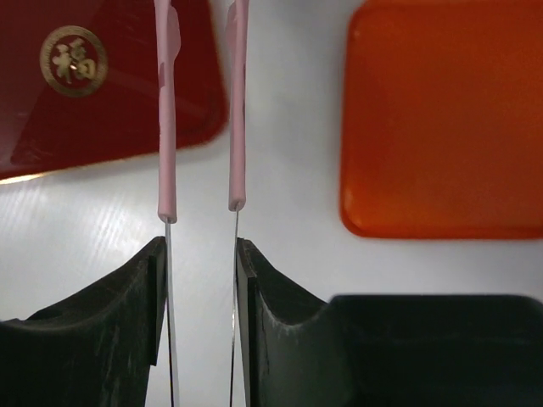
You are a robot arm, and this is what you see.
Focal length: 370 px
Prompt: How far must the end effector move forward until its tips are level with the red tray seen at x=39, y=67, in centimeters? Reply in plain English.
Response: Only counting the approach direction, the red tray seen at x=39, y=67 is forward of the fingertip plane by 19.6 centimeters.

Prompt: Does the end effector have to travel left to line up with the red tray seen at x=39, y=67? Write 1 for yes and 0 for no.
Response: 1

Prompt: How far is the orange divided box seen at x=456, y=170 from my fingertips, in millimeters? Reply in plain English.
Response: The straight-line distance between the gripper tips and the orange divided box seen at x=456, y=170 is 253 millimeters.

